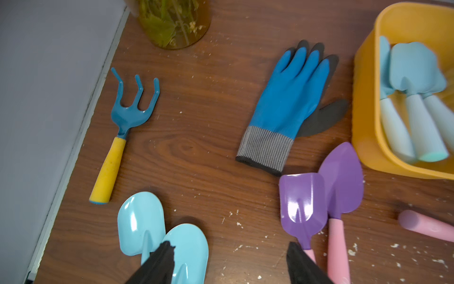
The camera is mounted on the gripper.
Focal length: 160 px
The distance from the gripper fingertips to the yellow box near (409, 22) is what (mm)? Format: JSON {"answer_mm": 421}
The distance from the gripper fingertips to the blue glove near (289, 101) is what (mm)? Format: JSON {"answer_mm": 244}
